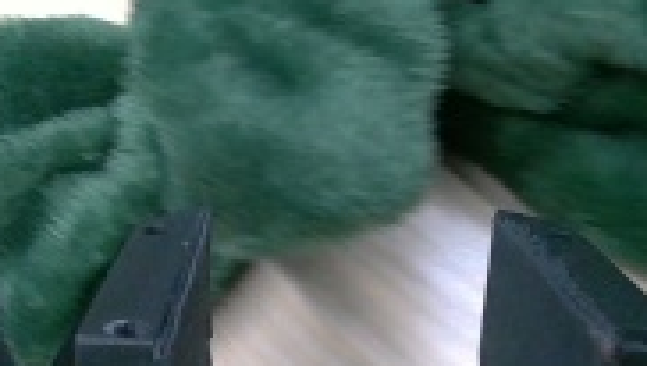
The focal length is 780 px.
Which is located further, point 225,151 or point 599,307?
point 225,151

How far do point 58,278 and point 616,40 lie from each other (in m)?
0.105

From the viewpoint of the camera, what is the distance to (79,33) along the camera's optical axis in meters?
0.157

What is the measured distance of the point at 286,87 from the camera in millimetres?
131

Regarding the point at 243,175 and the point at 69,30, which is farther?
the point at 69,30

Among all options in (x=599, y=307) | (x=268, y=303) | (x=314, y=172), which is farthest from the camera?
(x=268, y=303)

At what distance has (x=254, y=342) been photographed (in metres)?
0.151

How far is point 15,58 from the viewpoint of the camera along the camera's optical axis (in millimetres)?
150

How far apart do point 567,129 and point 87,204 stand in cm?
9.2

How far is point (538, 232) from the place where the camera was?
0.093m

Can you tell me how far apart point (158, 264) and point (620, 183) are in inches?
3.77

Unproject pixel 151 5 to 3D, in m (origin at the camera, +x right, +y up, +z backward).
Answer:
(-0.030, 0.031, -0.134)

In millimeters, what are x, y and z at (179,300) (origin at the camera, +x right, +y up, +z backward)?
(-14, -12, -76)

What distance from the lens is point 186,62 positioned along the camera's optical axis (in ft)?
0.439

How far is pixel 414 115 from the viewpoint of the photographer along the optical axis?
12.9 cm

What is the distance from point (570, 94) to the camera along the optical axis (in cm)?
14.6

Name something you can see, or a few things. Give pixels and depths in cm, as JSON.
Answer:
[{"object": "green plush", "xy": [588, 55], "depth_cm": 13.8}]

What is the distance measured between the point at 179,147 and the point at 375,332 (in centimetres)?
5.2
